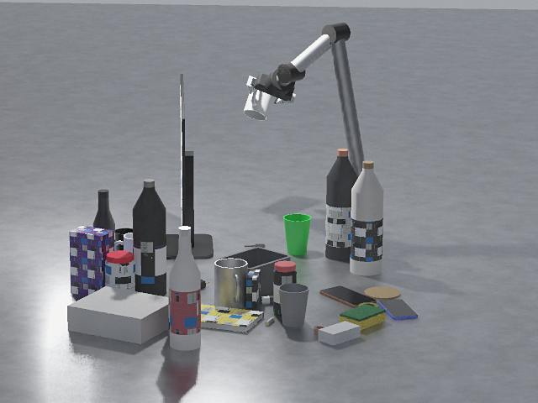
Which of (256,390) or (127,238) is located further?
(127,238)

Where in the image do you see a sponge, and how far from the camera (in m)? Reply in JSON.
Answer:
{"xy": [364, 316], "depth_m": 4.952}

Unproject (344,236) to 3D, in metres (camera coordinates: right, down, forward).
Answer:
(0.211, 0.098, 5.493)

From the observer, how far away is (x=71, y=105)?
741.1 cm

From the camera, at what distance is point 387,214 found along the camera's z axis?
5.979 m

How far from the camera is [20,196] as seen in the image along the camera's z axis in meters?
6.146

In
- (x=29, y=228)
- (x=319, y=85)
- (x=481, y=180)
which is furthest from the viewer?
(x=319, y=85)

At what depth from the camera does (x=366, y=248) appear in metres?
5.361

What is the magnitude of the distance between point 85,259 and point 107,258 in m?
0.070

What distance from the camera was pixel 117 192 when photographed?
6.202 metres

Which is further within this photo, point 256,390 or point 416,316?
point 416,316

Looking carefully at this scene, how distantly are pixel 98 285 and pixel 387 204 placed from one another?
1.251 meters

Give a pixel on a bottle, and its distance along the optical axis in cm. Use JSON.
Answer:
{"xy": [339, 207], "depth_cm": 547.2}

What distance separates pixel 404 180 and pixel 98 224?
1.384 m

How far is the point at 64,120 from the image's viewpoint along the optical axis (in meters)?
7.167

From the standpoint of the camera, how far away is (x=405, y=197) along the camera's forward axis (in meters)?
6.167

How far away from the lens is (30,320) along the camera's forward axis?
16.403 feet

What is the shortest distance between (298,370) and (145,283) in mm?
672

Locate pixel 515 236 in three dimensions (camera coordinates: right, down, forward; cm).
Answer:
(72.4, 10.2, 576.1)
